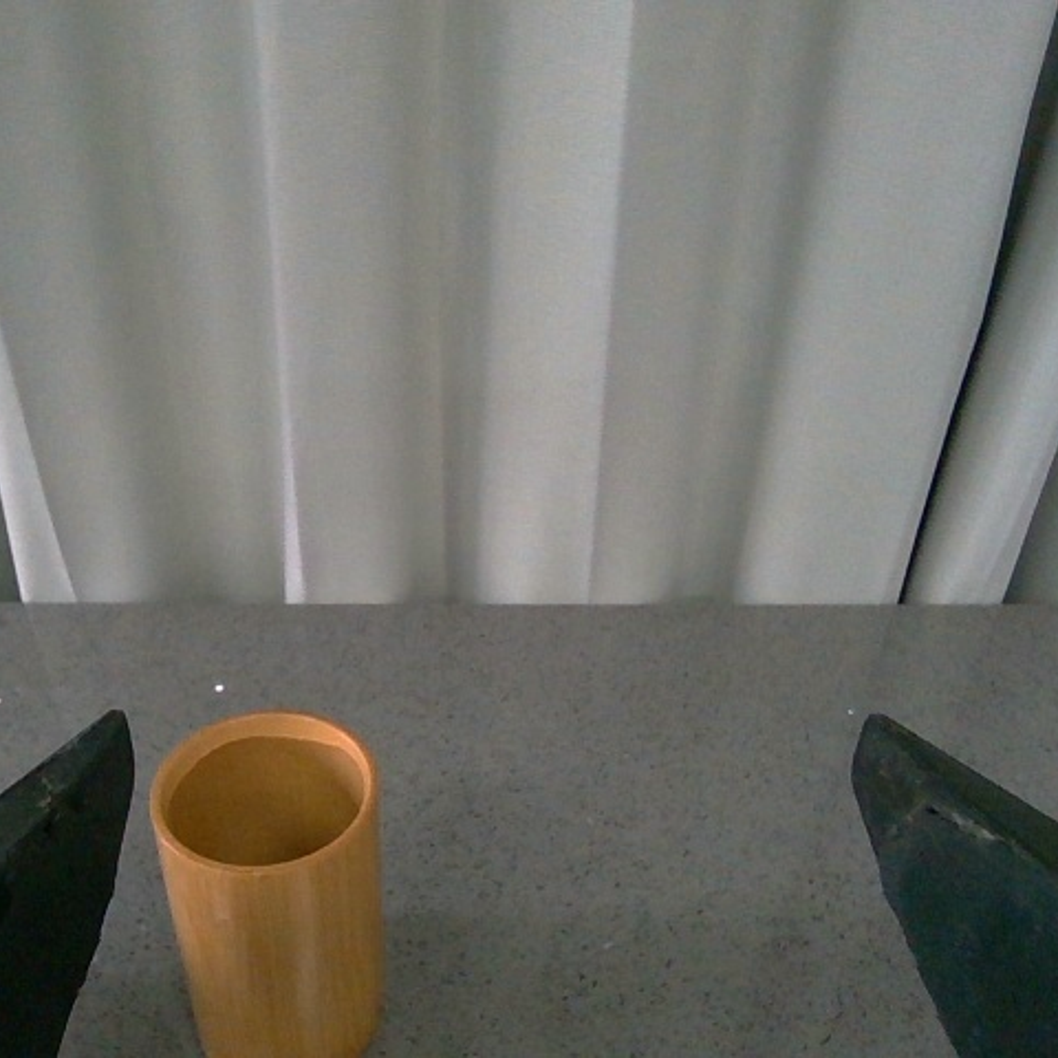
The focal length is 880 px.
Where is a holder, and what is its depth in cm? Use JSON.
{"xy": [267, 911], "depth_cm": 29.0}
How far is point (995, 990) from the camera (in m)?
0.08
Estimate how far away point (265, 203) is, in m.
0.52
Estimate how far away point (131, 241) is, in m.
0.54
